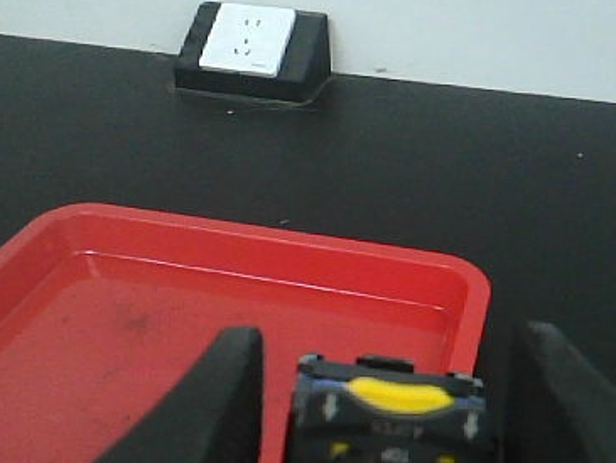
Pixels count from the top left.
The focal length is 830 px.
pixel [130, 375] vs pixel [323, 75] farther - pixel [323, 75]
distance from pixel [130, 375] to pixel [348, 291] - 154mm
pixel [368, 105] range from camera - 854mm
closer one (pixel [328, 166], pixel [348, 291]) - pixel [348, 291]
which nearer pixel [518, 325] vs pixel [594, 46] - pixel [518, 325]
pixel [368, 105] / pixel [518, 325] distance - 366mm
